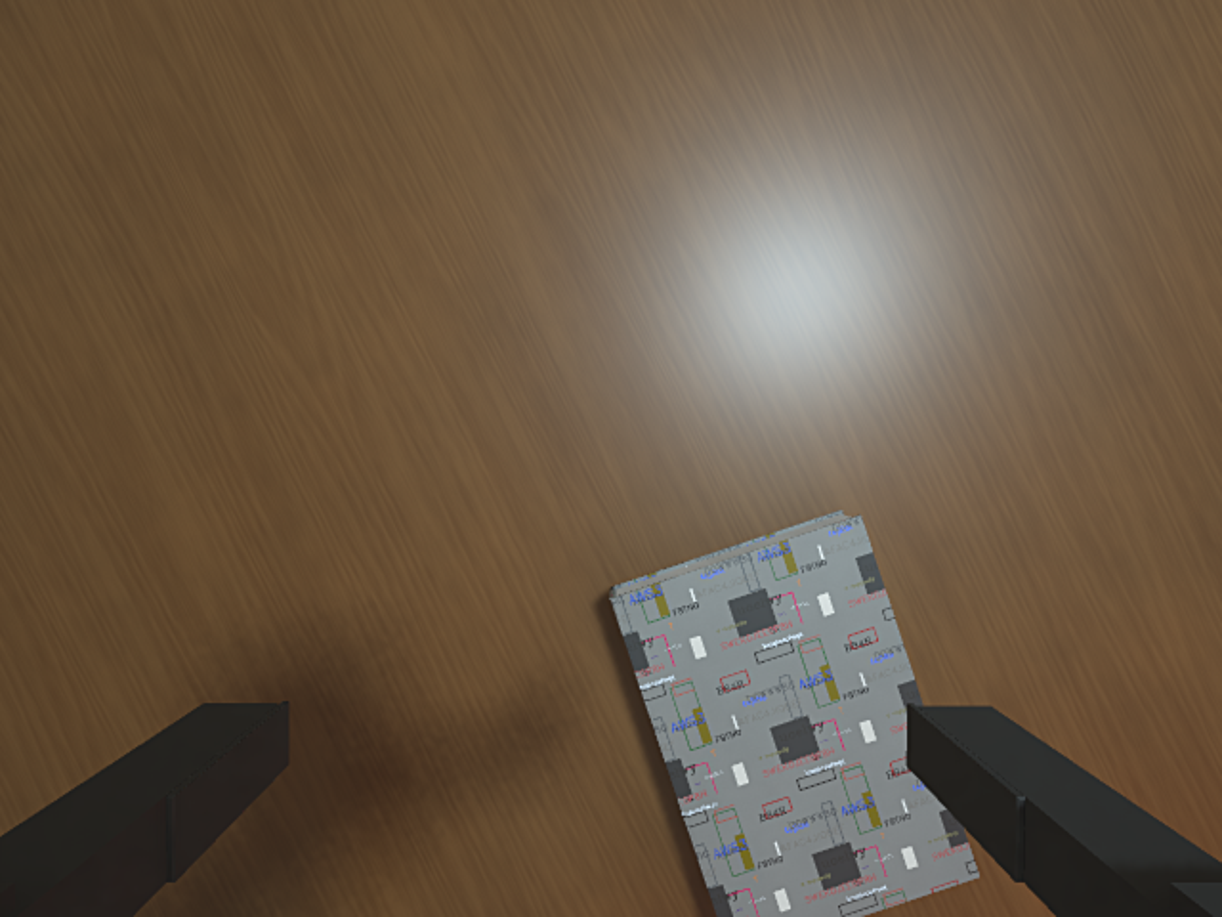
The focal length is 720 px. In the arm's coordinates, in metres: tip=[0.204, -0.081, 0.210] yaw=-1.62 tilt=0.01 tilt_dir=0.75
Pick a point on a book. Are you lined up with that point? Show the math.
Book: at (791, 725)
Spot straight below the gripper: (604, 538)
Error right in the picture ≈ 0.097 m
Error up in the picture ≈ -0.091 m
Picture right, in the arm's axes = (cos(yaw), sin(yaw)) = (cos(-1.62), sin(-1.62)) = (-0.049, -0.999)
Picture up, in the arm's axes = (-sin(yaw), cos(yaw)) = (0.999, -0.049)
Move = error right × picture right + error up × picture up = 0.097 × (-0.049, -0.999) + (-0.091) × (0.999, -0.049) = (-0.096, -0.092) m
Target = tip + move = (0.204, -0.081) + (-0.096, -0.092) = (0.108, -0.173) m
Distance to move = √((-0.096)² + (-0.092)²) = 0.133 m
Lined up (within 0.02 m)? 0.133 ≥ 0.02, so no
